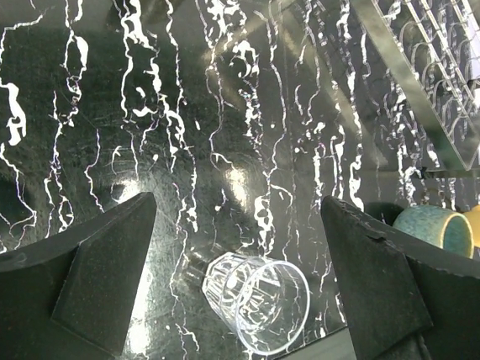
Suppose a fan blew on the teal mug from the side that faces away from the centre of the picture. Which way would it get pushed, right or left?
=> Left
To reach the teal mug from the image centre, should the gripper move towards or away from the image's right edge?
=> Towards
